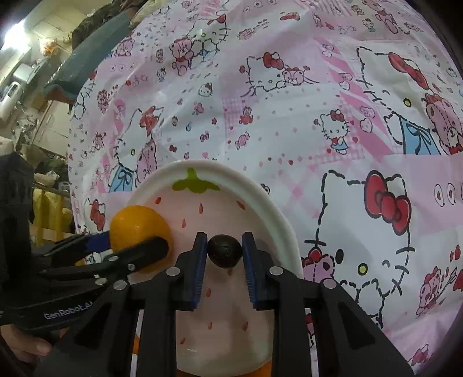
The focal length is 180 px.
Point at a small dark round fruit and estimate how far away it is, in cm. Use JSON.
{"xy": [224, 249], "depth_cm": 11.0}
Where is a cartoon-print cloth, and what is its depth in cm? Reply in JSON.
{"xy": [335, 102], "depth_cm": 11.6}
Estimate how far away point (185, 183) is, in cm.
15.9
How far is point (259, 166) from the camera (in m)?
0.139
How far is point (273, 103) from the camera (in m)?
0.145
